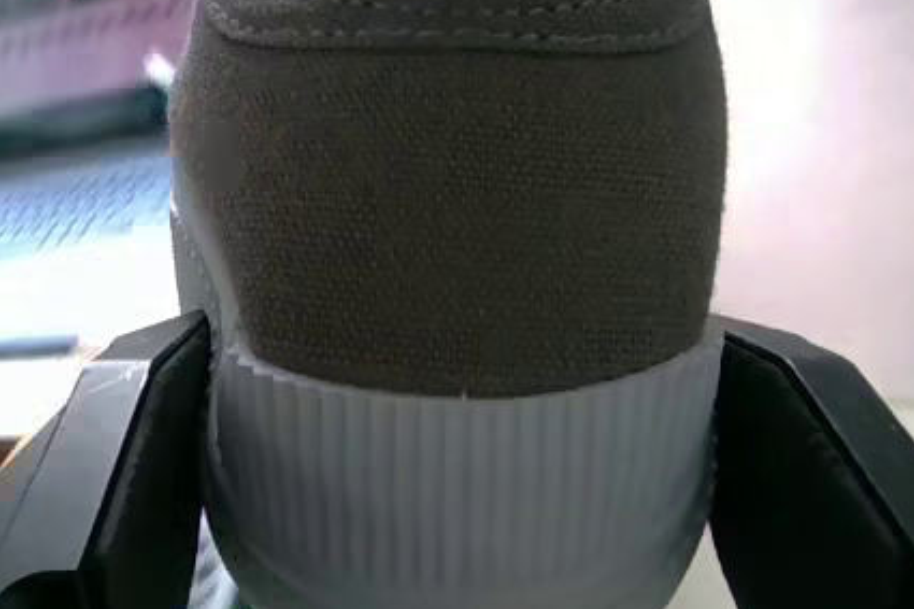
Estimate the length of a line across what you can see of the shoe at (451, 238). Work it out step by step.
Actual size ≈ 5.4 cm
Edges: (175, 238), (717, 238)
Size in the image = 717 − 175 = 542 px
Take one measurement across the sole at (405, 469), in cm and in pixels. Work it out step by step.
Actual size ≈ 5.1 cm
Edges: (208, 414), (693, 551)
Size in the image = √((693 − 208)² + (551 − 414)²) = 504 px
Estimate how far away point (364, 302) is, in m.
0.076
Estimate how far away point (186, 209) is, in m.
0.086
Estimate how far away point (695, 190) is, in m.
0.077
